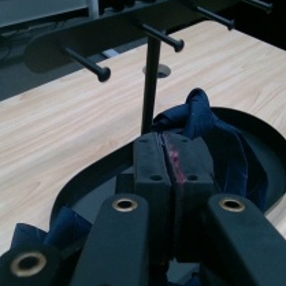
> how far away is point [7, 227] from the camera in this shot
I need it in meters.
0.298m
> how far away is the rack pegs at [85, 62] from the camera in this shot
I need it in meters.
0.174m
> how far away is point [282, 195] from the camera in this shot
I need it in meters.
0.324m
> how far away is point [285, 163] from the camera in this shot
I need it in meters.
0.366m
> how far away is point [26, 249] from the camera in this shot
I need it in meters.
0.059m
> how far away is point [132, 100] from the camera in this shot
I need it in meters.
0.458m
